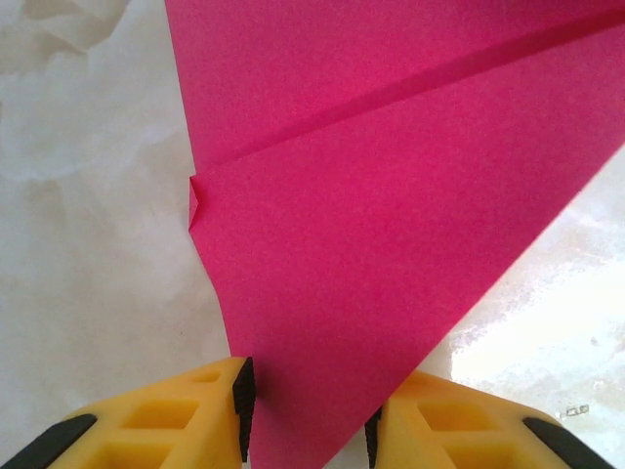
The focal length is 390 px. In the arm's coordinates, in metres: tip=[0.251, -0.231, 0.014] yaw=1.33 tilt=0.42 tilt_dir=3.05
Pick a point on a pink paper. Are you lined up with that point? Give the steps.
Pink paper: at (348, 239)
Spot straight below the gripper: (309, 378)
Gap right in the picture ≈ 0.008 m
Gap up in the picture ≈ 0.034 m
Picture right, in the arm's axes = (cos(yaw), sin(yaw)) = (cos(1.33), sin(1.33)) = (0.238, 0.971)
Picture up, in the arm's axes = (-sin(yaw), cos(yaw)) = (-0.971, 0.238)
Move = gap right × picture right + gap up × picture up = 0.008 × (0.238, 0.971) + 0.034 × (-0.971, 0.238) = (-0.031, 0.016) m
Target = tip + move = (0.251, -0.231) + (-0.031, 0.016) = (0.220, -0.215) m
Distance to move = √((-0.031)² + 0.016²) = 0.035 m
Lined up (within 0.02 m)? 0.035 ≥ 0.02, so no
